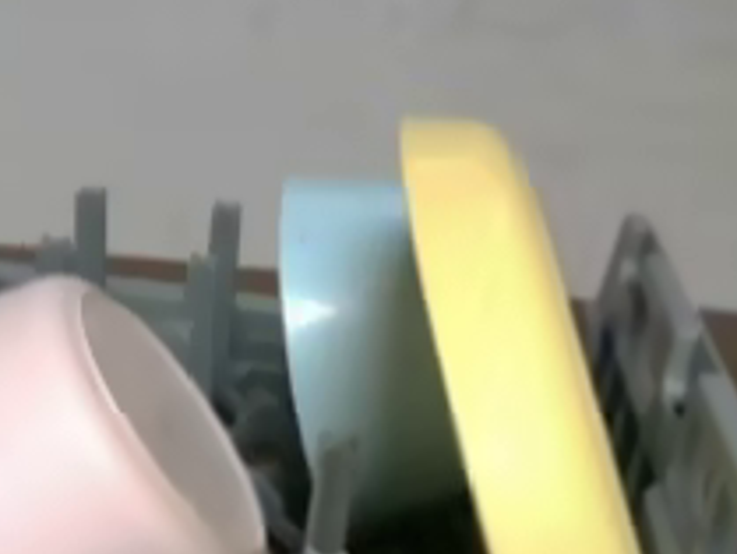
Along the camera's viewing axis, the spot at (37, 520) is 9.7 inches out.
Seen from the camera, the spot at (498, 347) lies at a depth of 8.0 inches.
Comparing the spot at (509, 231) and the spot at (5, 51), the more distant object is the spot at (5, 51).
